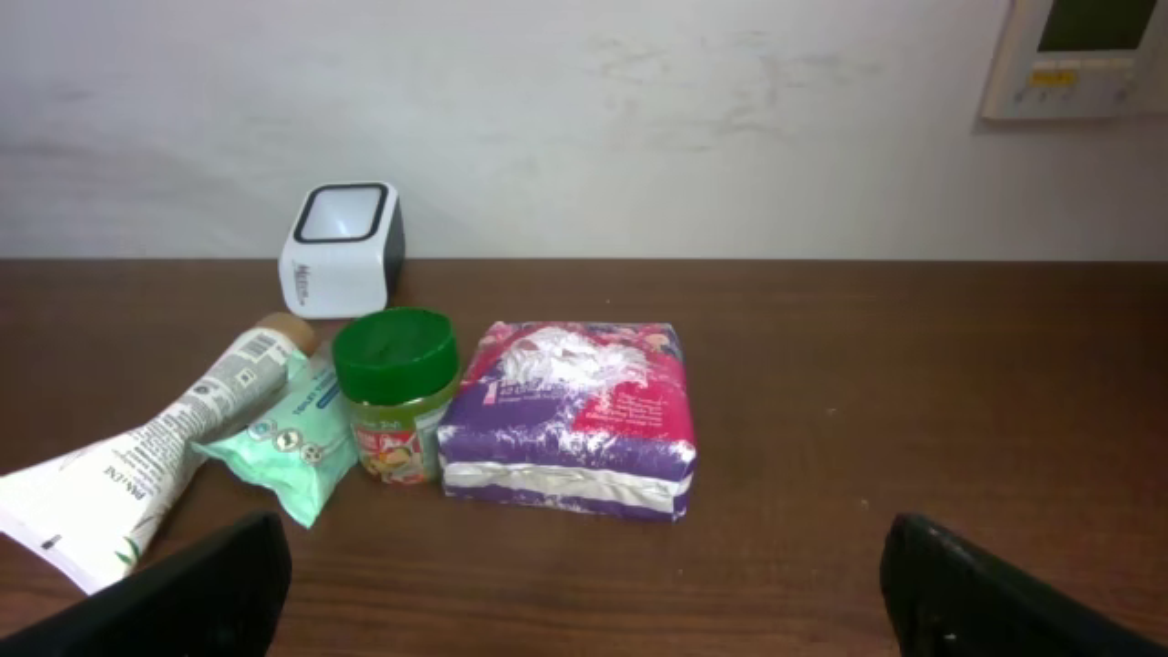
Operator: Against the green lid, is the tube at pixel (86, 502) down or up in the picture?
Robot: Down
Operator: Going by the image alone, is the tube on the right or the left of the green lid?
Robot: Left
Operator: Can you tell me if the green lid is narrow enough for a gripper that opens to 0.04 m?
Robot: Nope
